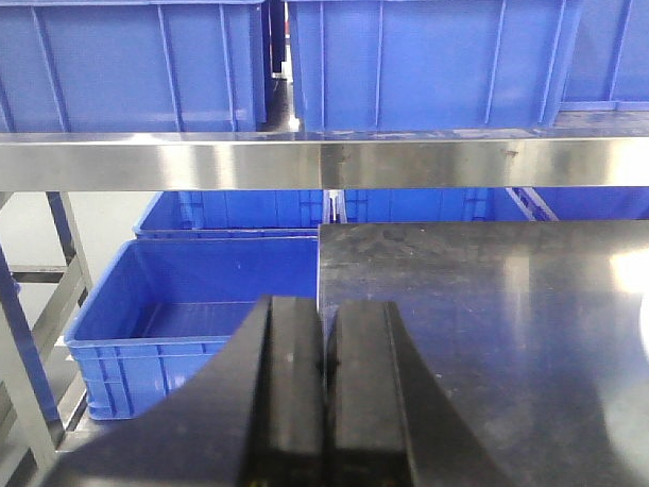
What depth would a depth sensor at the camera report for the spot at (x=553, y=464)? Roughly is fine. About 35 centimetres
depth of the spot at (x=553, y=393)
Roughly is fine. About 40 centimetres
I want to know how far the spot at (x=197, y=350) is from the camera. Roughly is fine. About 83 centimetres
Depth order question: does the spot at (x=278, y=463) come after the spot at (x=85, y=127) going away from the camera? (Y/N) N
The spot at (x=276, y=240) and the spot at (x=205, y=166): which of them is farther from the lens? The spot at (x=276, y=240)
